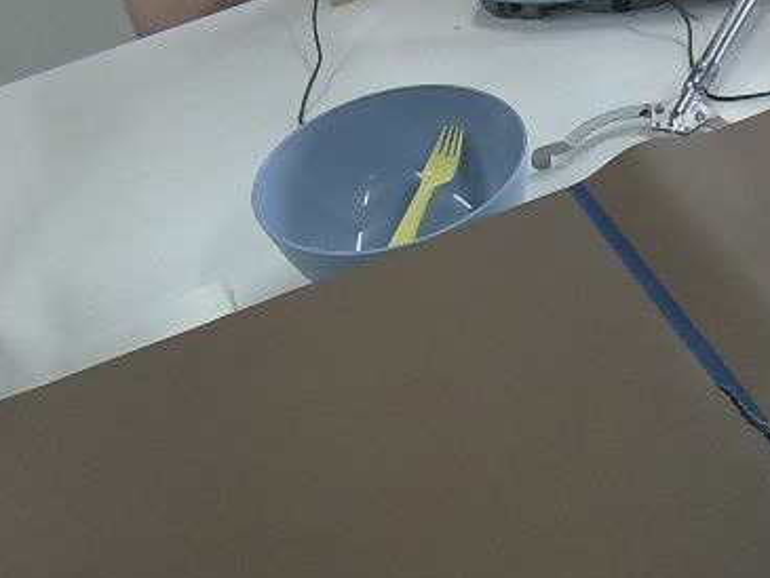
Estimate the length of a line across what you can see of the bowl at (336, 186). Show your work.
True size ≈ 19.5 cm
Opposite edges: (257, 220), (521, 120)
Size in the image = √((521 − 257)² + (220 − 120)²) = 282 px
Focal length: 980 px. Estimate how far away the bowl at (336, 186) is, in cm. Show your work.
Distance = focal length × true size / size in the image = 980 × 19.5 / 282 = 67.8 cm
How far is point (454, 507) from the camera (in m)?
0.462
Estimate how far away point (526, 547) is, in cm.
44.0
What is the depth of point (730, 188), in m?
0.580
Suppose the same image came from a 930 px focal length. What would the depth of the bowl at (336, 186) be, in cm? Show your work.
Distance = focal length × true size / size in the image = 930 × 19.5 / 282 = 64.3 cm
